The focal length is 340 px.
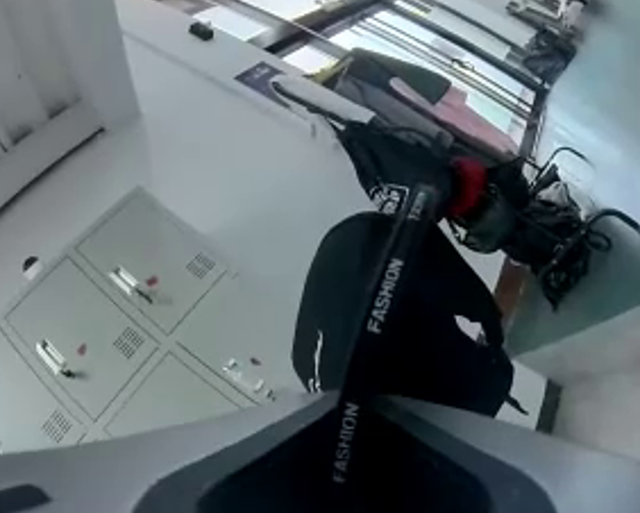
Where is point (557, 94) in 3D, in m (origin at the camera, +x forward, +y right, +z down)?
(3.037, 2.631, -1.798)

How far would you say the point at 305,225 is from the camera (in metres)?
1.66

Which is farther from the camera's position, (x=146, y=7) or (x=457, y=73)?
(x=457, y=73)

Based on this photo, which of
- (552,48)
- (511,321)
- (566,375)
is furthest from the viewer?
(552,48)

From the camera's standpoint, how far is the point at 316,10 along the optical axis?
321.6 centimetres

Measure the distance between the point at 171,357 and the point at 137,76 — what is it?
200.6 cm

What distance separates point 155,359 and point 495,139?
189.0 cm

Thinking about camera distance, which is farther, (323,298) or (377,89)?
(377,89)

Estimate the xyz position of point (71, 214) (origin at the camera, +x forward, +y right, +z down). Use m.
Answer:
(1.481, -1.206, -0.183)

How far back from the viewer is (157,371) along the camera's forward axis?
84.2 cm

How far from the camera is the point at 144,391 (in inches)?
31.99

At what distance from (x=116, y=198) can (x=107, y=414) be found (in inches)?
44.63

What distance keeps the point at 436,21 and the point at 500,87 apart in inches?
58.20

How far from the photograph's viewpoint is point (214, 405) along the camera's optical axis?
828mm

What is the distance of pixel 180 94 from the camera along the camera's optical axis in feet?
6.40

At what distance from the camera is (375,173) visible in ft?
3.64

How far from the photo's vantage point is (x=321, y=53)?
9.796ft

